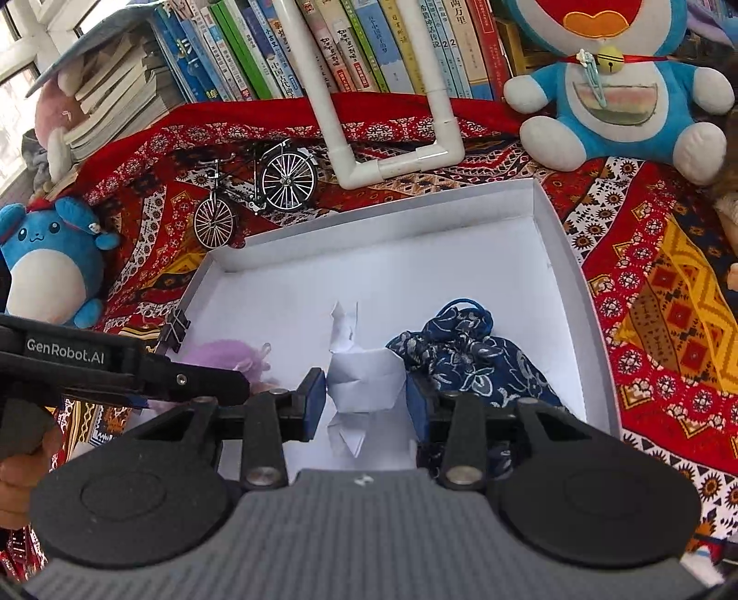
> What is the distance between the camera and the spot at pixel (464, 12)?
about 25.4 centimeters
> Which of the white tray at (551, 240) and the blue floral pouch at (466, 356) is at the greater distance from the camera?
the white tray
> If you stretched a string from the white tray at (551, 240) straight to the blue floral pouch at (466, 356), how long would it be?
about 10.5 centimeters
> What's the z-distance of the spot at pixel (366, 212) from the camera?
about 25.9 centimeters
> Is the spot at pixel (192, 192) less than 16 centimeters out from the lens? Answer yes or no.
no
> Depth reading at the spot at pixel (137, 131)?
about 30.4 centimeters
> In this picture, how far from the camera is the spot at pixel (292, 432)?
about 9.1 centimeters
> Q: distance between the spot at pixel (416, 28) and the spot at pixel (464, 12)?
about 7.9 centimeters
